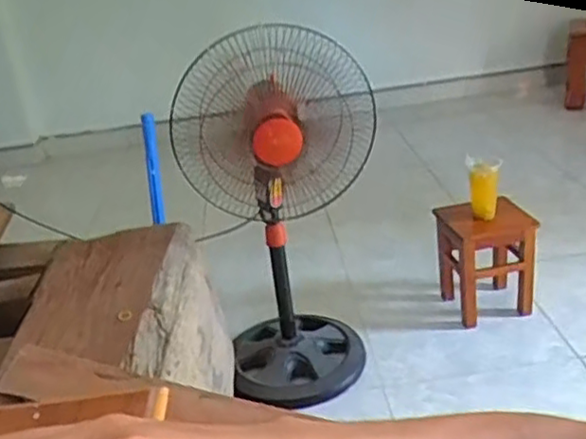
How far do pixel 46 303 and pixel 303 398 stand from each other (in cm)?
65.7

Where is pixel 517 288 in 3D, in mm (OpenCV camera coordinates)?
(577, 177, 1748)

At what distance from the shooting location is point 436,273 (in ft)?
6.819

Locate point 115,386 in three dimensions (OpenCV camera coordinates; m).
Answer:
(-0.268, 0.253, 1.019)

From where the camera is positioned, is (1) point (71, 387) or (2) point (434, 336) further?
(2) point (434, 336)

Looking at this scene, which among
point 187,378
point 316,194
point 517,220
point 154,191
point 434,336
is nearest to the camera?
point 187,378

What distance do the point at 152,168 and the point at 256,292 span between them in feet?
1.580

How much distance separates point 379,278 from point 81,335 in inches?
47.48

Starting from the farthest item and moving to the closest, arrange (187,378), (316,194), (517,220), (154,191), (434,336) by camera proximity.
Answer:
(154,191), (434,336), (517,220), (316,194), (187,378)

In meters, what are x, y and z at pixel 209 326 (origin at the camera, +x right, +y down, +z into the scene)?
(-0.184, 0.237, 1.485)

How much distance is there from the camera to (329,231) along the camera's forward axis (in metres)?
2.282

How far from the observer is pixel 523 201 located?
233.5 centimetres

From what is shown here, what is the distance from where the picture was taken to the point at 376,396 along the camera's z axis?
1641 mm

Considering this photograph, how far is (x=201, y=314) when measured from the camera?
1430 mm

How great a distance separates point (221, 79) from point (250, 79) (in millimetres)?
56

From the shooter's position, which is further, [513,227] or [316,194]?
[513,227]

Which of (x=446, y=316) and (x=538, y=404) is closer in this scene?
(x=538, y=404)

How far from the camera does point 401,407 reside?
160.9 cm

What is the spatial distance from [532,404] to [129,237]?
3.219 ft

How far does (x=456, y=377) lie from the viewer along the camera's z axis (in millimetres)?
1625

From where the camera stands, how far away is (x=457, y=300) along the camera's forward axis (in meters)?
1.848

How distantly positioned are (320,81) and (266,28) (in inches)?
5.83

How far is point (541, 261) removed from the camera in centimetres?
183.4
